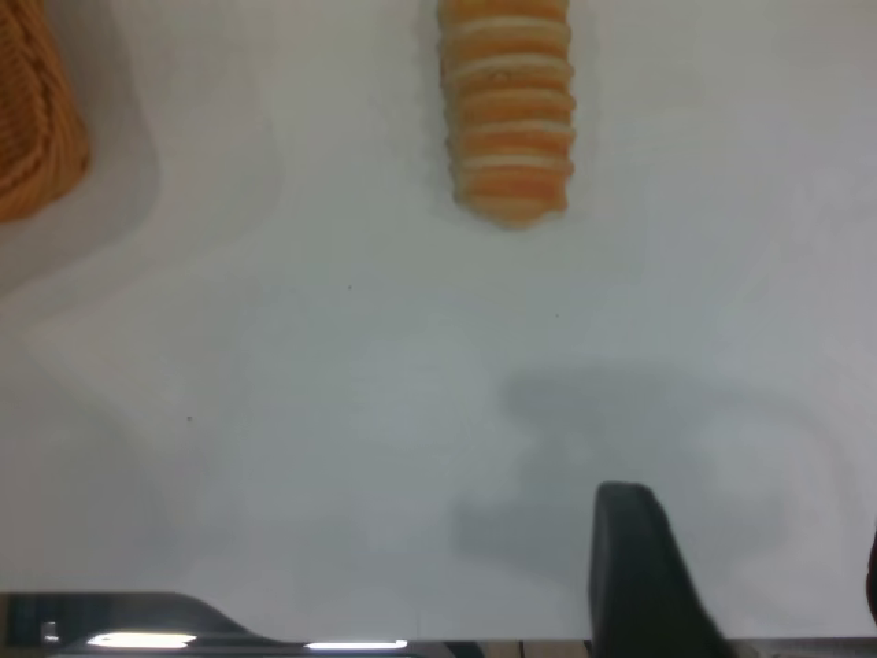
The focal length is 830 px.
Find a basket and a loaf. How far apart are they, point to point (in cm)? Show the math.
Basket: at (34, 124), depth ≈ 40.6 cm
Loaf: at (506, 111), depth ≈ 39.5 cm
Gap in the image plane ≈ 22.7 cm
Depth gap = 40.6 − 39.5 = 1.1 cm
Straight-line distance = √(gap in the image plane² + depth gap²) = √(22.7² + 1.1²) = 22.7 cm
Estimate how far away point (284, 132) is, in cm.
43.5
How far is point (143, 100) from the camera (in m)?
0.438
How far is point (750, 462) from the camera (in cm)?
41.8
